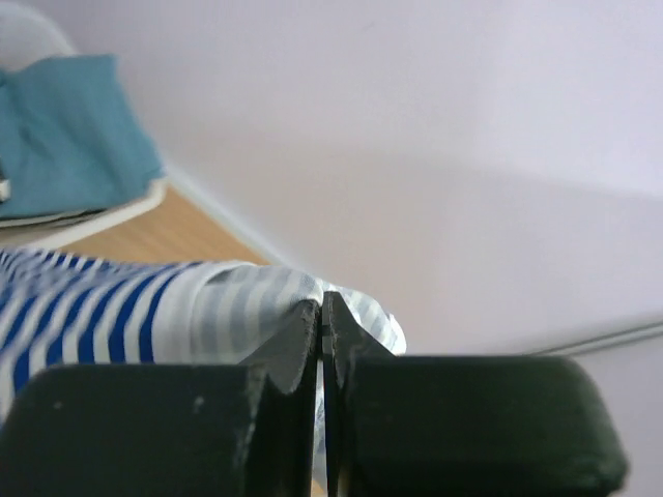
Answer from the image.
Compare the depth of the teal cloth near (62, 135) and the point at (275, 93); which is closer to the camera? The teal cloth near (62, 135)
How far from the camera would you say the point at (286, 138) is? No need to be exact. 601 millimeters
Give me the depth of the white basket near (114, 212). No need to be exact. 453 millimeters
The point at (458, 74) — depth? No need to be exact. 516 millimeters
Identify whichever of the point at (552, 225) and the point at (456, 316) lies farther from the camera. The point at (456, 316)
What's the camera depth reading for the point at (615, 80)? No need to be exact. 503 millimeters
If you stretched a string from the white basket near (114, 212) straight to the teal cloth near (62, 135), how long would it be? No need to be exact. 105 millimeters
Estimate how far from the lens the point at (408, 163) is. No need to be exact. 614 millimeters
